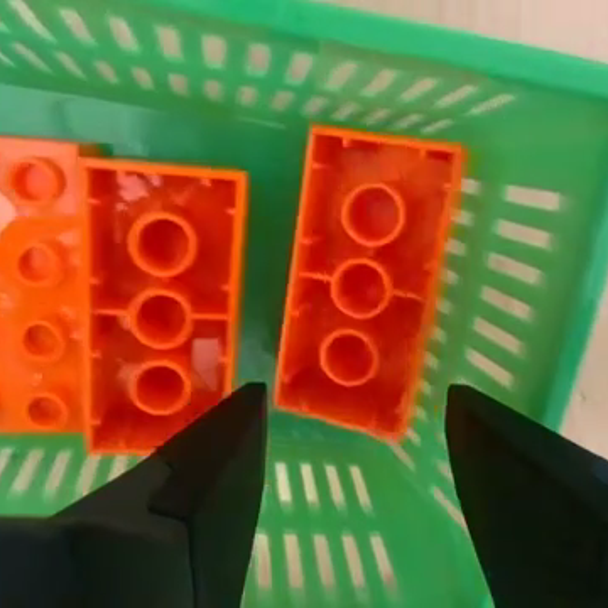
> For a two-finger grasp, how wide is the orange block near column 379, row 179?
0.032 m
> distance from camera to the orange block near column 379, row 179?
0.113 m
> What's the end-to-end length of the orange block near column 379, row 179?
0.063 m
